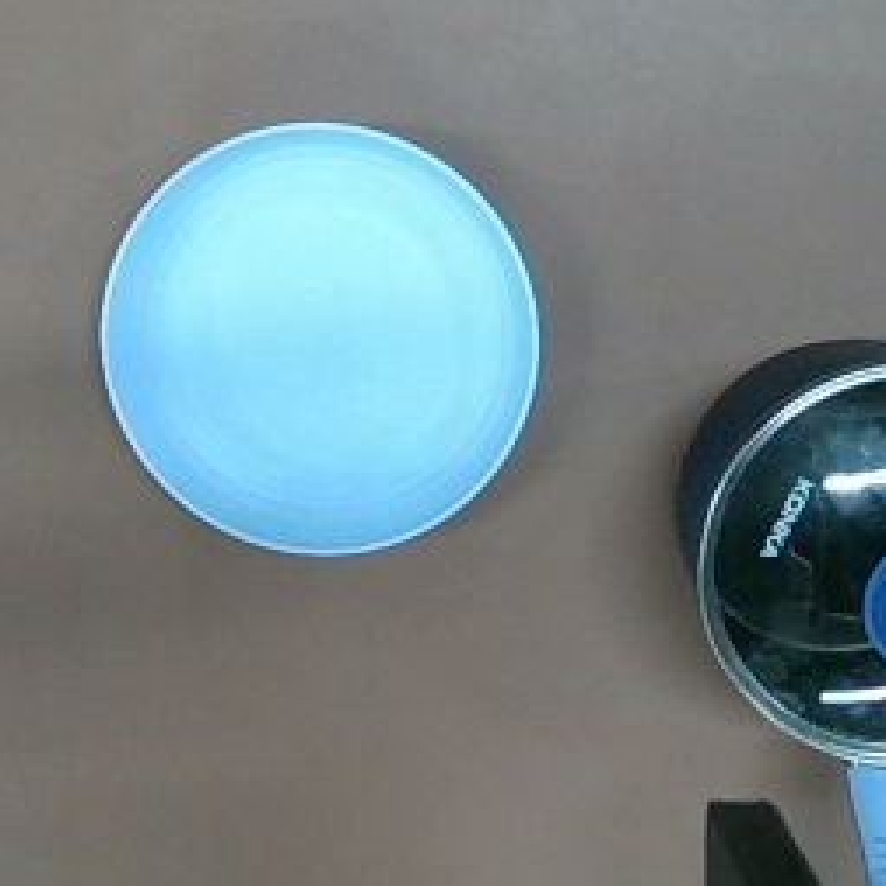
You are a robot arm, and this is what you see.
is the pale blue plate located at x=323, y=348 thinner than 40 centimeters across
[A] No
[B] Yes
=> [B] Yes
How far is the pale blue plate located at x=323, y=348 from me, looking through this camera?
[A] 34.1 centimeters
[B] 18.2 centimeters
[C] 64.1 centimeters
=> [C] 64.1 centimeters
